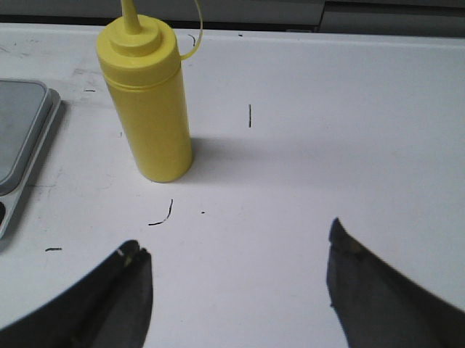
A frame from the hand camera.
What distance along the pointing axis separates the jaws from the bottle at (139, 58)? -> approx. 0.173m
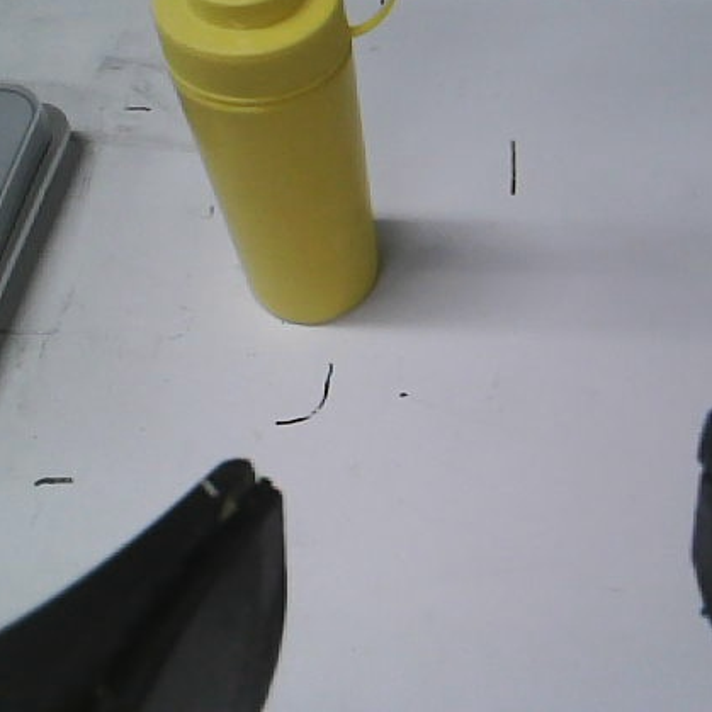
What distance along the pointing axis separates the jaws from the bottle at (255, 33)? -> approx. 0.172m
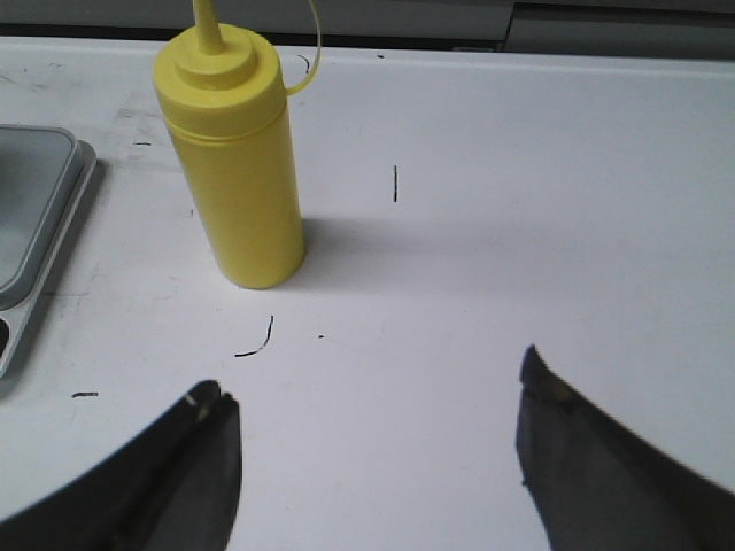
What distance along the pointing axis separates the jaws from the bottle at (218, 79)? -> approx. 0.172m
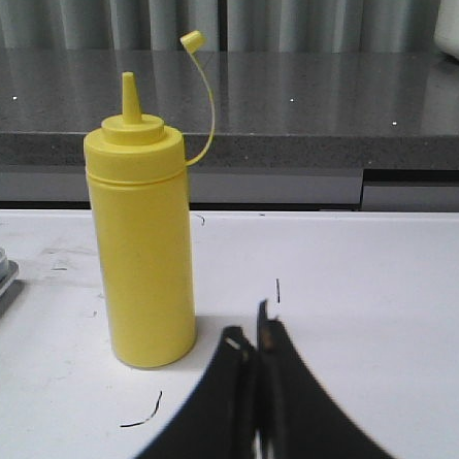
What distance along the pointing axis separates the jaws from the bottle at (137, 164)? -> approx. 0.192m
